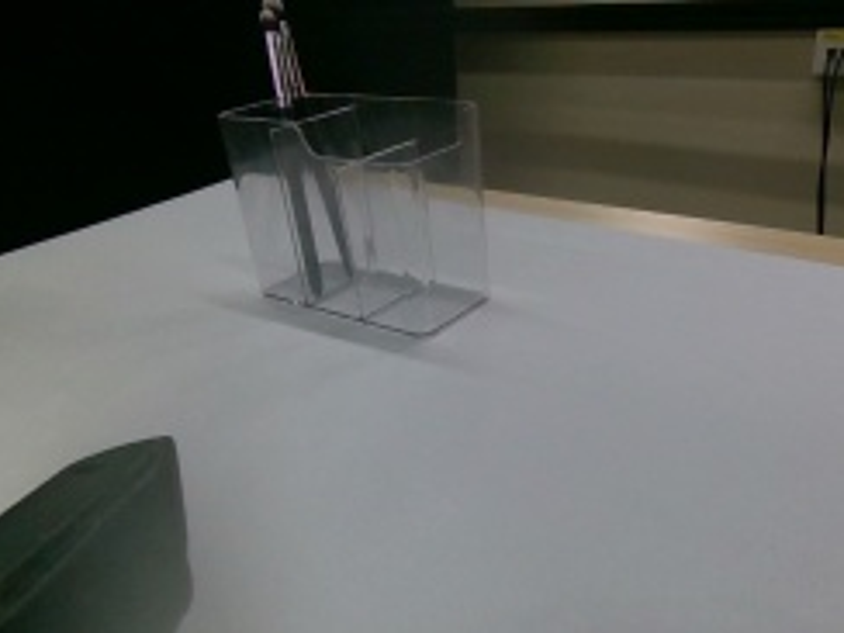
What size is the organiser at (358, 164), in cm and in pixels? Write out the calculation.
Actual span ≈ 12.5 cm
Opposite edges: (346, 93), (361, 321)
Span in the image = √((361 − 346)² + (321 − 93)²) = 228 px
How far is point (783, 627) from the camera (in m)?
0.201
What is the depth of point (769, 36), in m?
1.318
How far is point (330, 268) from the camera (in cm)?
38.3
